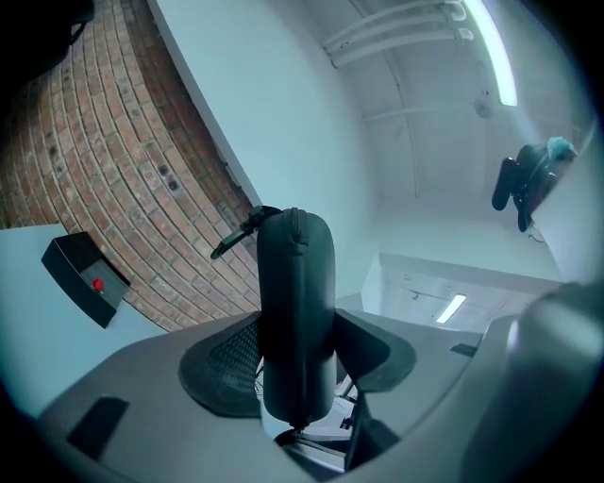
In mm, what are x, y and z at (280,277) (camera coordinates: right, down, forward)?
(-13, 25, 94)

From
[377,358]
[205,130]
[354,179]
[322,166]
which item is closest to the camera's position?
[377,358]

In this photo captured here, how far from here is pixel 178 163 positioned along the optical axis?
0.404 m

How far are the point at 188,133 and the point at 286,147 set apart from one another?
0.446 m

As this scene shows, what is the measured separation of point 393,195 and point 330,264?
2207 mm

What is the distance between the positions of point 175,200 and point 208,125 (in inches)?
12.64

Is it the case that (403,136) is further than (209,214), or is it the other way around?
(403,136)

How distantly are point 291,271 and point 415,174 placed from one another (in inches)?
84.65

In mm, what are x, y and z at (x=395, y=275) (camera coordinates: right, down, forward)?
(1614, 600, 2103)

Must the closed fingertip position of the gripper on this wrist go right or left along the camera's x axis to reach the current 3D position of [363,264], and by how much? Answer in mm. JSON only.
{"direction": "right", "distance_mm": 542}

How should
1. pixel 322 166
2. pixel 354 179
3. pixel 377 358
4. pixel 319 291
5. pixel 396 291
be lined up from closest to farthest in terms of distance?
pixel 377 358 → pixel 319 291 → pixel 322 166 → pixel 354 179 → pixel 396 291

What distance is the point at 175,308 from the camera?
17.33 inches

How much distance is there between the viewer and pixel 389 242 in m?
1.261

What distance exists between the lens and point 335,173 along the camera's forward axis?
0.966 m

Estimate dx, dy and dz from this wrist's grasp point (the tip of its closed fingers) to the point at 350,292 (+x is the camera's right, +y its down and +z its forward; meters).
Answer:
(0.374, 0.344, 0.897)

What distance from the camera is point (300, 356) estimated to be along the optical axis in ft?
0.287

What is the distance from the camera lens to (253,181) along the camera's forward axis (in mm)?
537

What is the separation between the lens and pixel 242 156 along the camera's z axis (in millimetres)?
485

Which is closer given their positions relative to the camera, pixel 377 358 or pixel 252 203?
pixel 377 358

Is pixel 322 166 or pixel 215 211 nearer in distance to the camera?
pixel 215 211

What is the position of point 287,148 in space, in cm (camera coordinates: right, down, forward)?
(-6.3, -45.9, 63.8)

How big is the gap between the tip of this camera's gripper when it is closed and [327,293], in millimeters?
23

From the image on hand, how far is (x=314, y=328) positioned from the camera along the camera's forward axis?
9.2cm

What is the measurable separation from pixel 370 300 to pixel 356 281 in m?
0.433

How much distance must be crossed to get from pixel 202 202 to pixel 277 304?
58.6 cm

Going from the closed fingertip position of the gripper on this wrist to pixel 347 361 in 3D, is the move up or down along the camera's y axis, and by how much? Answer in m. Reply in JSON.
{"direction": "down", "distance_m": 0.036}

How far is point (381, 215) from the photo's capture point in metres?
1.626
